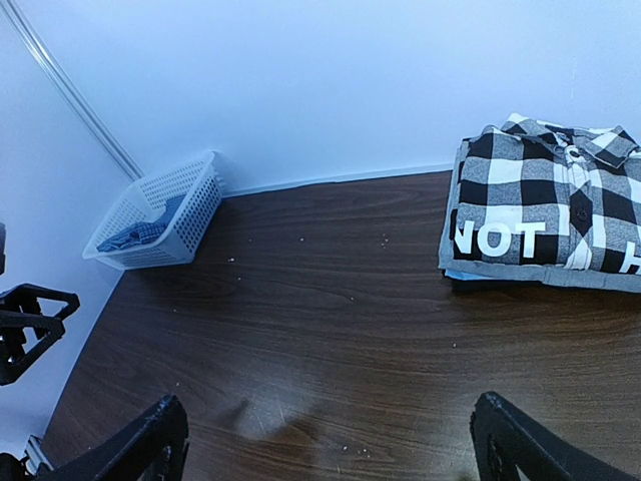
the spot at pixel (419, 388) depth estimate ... 33 cm
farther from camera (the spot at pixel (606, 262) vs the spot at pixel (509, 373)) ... the spot at pixel (509, 373)
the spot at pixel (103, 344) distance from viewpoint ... 59 cm
